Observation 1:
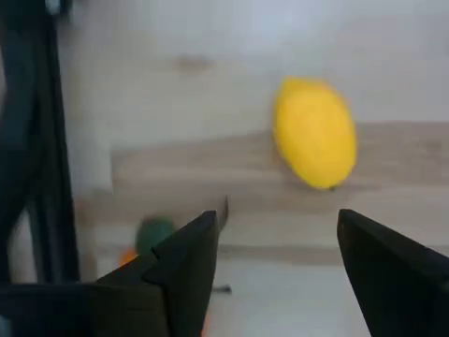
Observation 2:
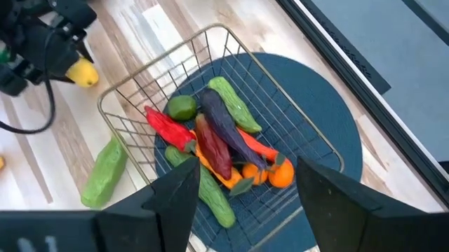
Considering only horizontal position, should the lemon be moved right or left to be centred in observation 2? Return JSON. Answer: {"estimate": "right"}
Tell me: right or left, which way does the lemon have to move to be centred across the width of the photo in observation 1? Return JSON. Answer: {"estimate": "left"}
